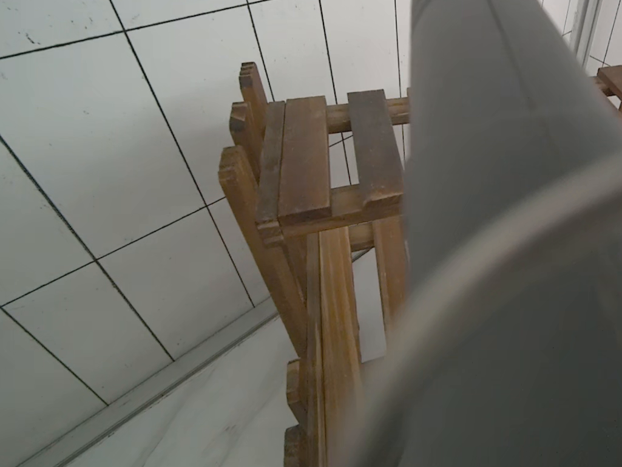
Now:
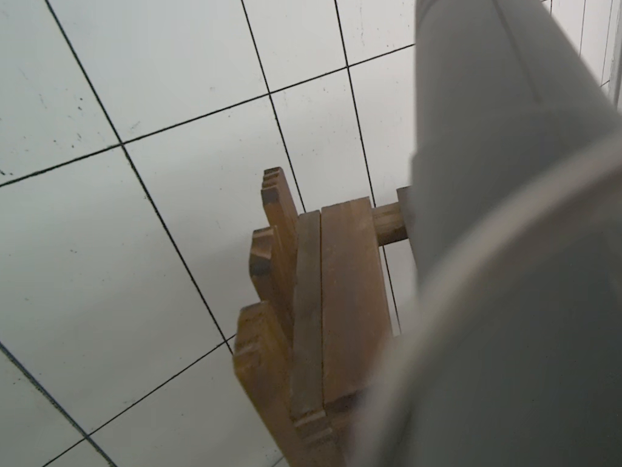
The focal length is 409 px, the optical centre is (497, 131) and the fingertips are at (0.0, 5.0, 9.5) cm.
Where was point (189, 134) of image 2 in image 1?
[179, 29]
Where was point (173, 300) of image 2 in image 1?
[163, 164]
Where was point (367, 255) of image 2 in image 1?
[318, 135]
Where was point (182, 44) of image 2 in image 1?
out of view
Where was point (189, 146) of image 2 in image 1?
[179, 40]
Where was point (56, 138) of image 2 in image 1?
[73, 19]
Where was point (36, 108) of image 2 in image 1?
out of view
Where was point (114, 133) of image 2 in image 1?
[119, 21]
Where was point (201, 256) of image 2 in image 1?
[187, 132]
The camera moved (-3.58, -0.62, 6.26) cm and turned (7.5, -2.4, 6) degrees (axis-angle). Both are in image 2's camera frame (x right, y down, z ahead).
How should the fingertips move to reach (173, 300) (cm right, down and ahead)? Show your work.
In image 1: (163, 164)
Lens distortion: small, but non-square pixels can throw off triangulation
Depth by eye ≈ 24.0 cm
Right of the camera ≈ -19.2 cm
Down from the camera ≈ 9.3 cm
From the fingertips = (right, down, depth) - fingertips = (-19.2, 9.3, 24.0) - (0.0, 5.0, 9.5) = (-19.2, 4.3, 14.5) cm
Is that point where the fingertips would close? no
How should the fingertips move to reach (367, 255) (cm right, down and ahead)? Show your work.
In image 1: (318, 135)
Lens distortion: small, but non-square pixels can throw off triangulation
Depth by eye ≈ 18.3 cm
Right of the camera ≈ -5.9 cm
Down from the camera ≈ 5.2 cm
From the fingertips = (right, down, depth) - fingertips = (-5.9, 5.2, 18.3) - (0.0, 5.0, 9.5) = (-5.9, 0.2, 8.8) cm
Is that point where the fingertips would close? no
